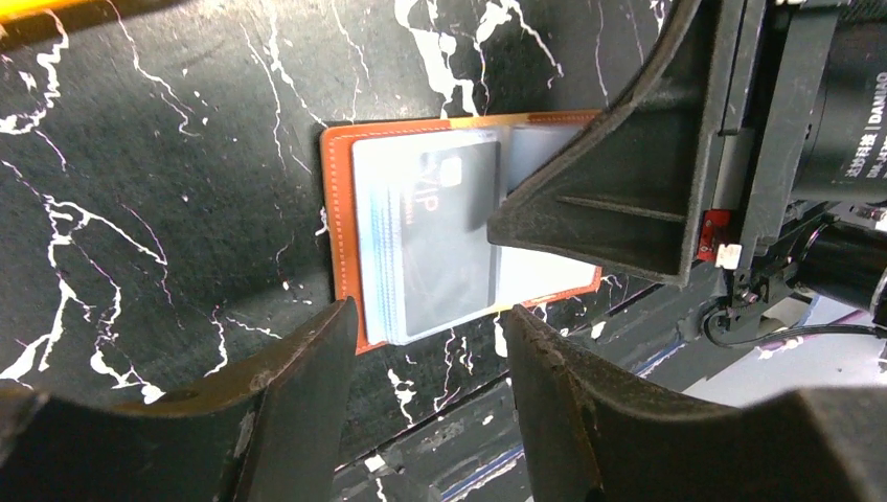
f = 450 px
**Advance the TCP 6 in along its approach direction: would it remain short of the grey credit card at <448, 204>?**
No

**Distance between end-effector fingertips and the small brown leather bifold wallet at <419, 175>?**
About 6.3 cm

